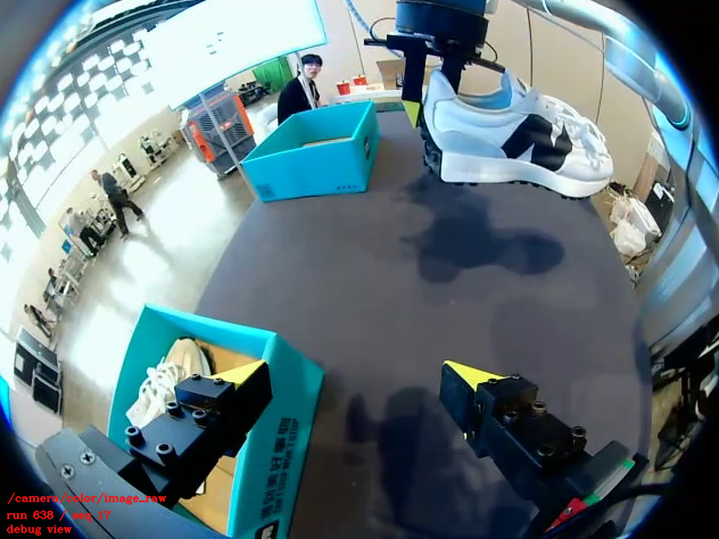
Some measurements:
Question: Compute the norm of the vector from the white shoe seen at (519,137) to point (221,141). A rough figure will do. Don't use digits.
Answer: one hundred thirty-two inches

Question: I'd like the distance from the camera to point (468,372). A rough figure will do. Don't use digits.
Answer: four inches

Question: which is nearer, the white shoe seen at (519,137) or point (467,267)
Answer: the white shoe seen at (519,137)

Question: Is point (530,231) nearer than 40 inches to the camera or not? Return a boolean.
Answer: true

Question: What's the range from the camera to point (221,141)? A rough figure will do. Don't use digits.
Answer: ninety-five inches

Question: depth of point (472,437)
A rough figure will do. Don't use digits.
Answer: three inches

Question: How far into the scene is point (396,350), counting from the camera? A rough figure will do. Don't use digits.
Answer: thirteen inches

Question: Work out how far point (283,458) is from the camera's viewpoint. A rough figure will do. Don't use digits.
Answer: eight inches

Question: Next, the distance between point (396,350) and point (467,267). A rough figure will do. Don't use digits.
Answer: seven inches

